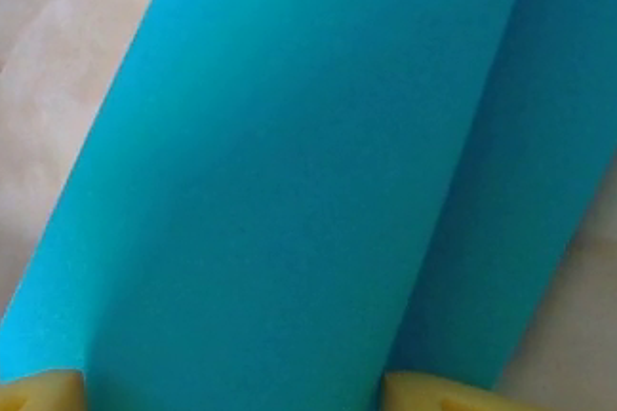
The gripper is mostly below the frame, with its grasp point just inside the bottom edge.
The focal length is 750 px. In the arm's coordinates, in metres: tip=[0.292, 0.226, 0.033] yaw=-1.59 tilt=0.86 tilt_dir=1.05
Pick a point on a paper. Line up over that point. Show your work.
Paper: at (221, 271)
Going straight down, the gripper lands at: (233, 408)
Gap right in the image ≈ 0.003 m
Gap up in the image ≈ 0.019 m
Image right, in the arm's axes = (cos(yaw), sin(yaw)) = (cos(-1.59), sin(-1.59)) = (-0.019, -1.000)
Image up, in the arm's axes = (-sin(yaw), cos(yaw)) = (1.000, -0.019)
Move = gap right × image right + gap up × image up = 0.003 × (-0.019, -1.000) + 0.019 × (1.000, -0.019) = (0.019, -0.003) m
New position = tip + move = (0.292, 0.226) + (0.019, -0.003) = (0.311, 0.223) m
Distance to move = √(0.019² + (-0.003)²) = 0.019 m
Already lined up (within 0.02 m)? 0.019 < 0.02, so yes
